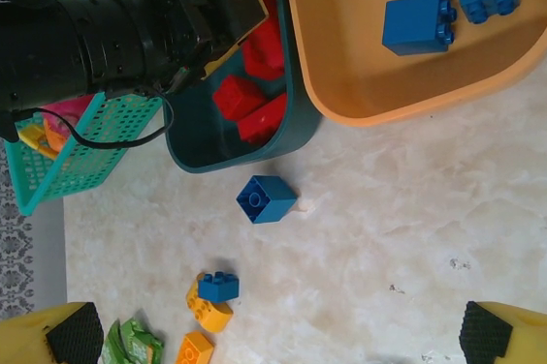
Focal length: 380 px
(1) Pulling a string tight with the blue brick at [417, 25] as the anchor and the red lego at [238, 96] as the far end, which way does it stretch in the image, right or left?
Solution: Left.
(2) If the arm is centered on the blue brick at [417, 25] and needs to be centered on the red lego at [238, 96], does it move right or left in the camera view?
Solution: Left.
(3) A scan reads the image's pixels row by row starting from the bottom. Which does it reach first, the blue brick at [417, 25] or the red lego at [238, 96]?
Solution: The red lego.
